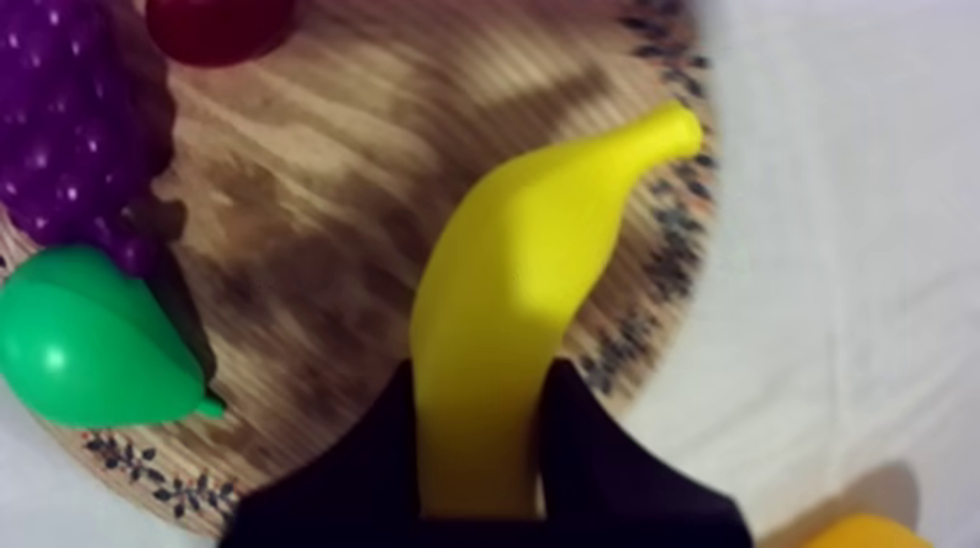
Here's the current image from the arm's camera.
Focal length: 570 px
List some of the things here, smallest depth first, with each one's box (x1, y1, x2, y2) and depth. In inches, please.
1. purple toy grapes: [0, 0, 156, 275]; 4.9 in
2. green toy pear: [0, 246, 223, 427]; 5.1 in
3. round wooden plate: [45, 0, 715, 535]; 7.1 in

